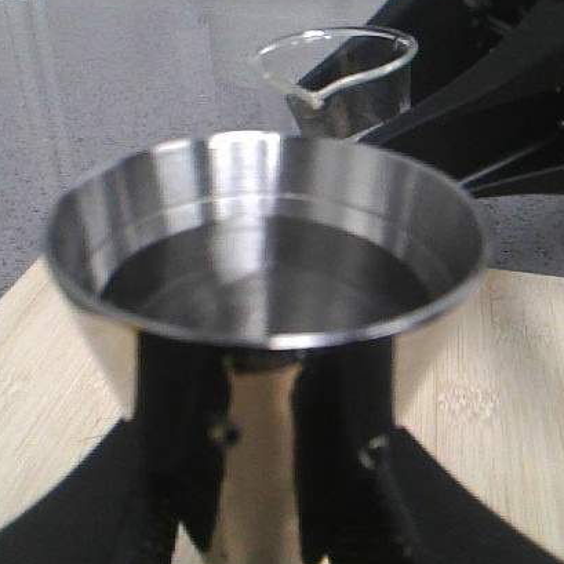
State the gripper-frame displacement from the fingertips to the jigger cup at <265, 286>. Roughly is fine.
Right by 0 cm; up by 3 cm; back by 1 cm.

